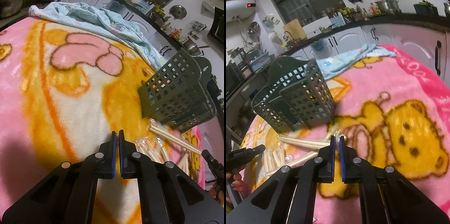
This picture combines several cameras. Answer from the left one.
Prompt: In three-dimensional space, how far apart are the blanket seen at column 29, row 106 and the wrapped chopsticks seen at column 152, row 151? Reply in plain English.
Response: Roughly 173 mm.

Prompt: Find the depth of the blanket seen at column 29, row 106. Reply in plain English.
Response: Somewhere near 84 mm.

Prompt: Would you say the wrapped chopsticks seen at column 152, row 151 sits under 190 mm away from the camera?
Response: Yes

Prompt: Is the distance from the camera to point column 118, row 129 smaller than the distance from the camera to point column 153, row 30?
Response: Yes

Prompt: How far off is point column 127, row 154 from whoever took this picture? Reply in plain English.
Response: Approximately 84 mm.

Prompt: What depth does the camera see point column 196, row 142 at? Reply in plain English.
Response: Point column 196, row 142 sits about 308 mm away.

Prompt: Measure the straight-line distance from point column 153, row 30 to point column 127, row 154. Reply in plain English.
Response: Around 1478 mm, point to point.

Prompt: Is point column 98, row 68 nearer the camera than point column 135, row 35, or is it the reverse? Reply in plain English.
Response: Point column 98, row 68 is the nearer one.

